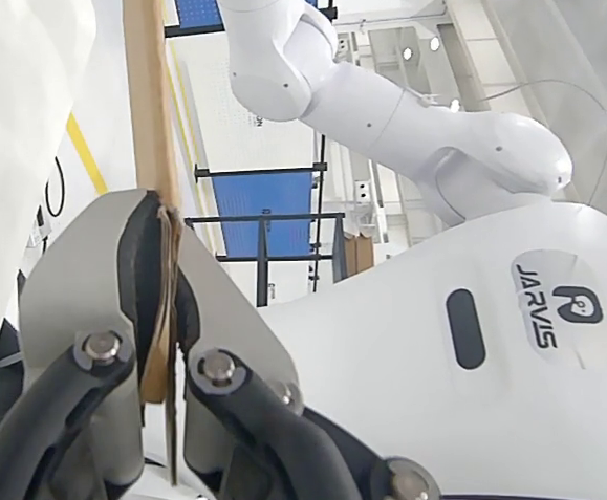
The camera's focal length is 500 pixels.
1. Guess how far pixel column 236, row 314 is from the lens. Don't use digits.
Ten centimetres.
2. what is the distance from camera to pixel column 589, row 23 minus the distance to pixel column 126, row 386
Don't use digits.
Four hundred eighty-three centimetres.
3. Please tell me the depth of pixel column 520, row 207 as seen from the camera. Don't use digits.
Fifty-eight centimetres.
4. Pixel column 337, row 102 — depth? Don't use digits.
Sixty centimetres.
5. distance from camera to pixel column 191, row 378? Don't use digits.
Eight centimetres.
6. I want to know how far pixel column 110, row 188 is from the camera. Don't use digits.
Two hundred thirty centimetres.
